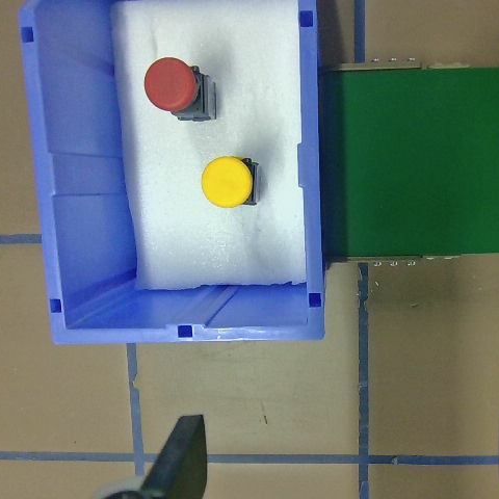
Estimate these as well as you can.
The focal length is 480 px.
**Which direction, right or left, do you sweep the yellow cap at column 227, row 176 to get it closer to the gripper, as the camera sees it?**
Right

**Moving your eyes upward from the bottom of the picture, which do you hit first: the red button at column 171, row 83 or the yellow cap at column 227, row 176?**
The yellow cap

**Scanning the photo from top to bottom, do you reach the white foam before the red button at column 171, row 83?**
No

